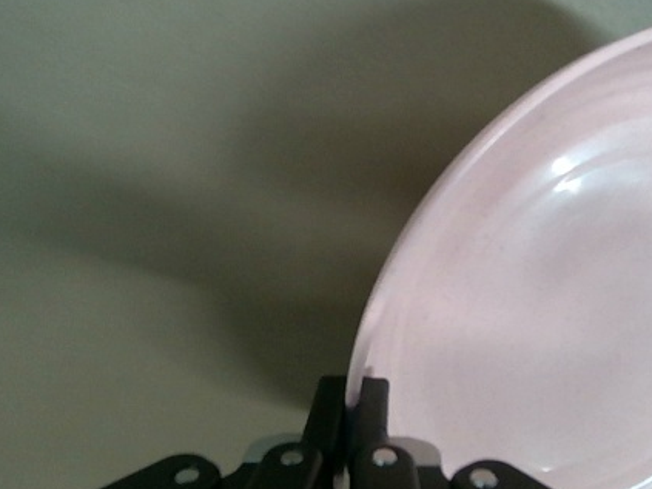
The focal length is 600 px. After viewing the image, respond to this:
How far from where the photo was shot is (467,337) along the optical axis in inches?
6.78

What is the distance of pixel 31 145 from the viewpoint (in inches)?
8.67

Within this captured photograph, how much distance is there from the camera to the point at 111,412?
10.59 inches

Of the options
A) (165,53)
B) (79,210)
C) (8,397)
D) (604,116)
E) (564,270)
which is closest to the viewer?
(604,116)

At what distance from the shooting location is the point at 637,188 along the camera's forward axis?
16.2 cm

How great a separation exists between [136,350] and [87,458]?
0.060m

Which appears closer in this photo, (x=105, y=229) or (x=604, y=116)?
(x=604, y=116)

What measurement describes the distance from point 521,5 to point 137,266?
0.176m

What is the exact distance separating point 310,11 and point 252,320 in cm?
12.5

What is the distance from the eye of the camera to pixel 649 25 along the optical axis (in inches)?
8.37

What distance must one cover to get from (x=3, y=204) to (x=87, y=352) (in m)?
0.068

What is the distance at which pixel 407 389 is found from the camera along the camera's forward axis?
167 mm

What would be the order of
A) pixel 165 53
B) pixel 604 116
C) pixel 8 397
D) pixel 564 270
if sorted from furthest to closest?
pixel 8 397 > pixel 165 53 > pixel 564 270 > pixel 604 116

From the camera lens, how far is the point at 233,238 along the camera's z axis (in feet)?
0.784

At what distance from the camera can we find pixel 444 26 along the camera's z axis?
0.209 meters

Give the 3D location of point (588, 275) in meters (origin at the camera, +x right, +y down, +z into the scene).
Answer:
(0.079, 0.009, 0.173)

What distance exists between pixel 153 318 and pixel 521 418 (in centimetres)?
14.8

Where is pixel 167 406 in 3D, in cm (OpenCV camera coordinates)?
(-6.7, 6.9, 26.9)

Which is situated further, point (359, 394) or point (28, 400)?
point (28, 400)

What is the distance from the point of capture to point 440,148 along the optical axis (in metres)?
0.228

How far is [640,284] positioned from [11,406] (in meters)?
0.248

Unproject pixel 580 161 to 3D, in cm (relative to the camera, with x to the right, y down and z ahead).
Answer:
(7.0, -2.3, 15.6)

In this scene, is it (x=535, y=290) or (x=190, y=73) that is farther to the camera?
(x=190, y=73)
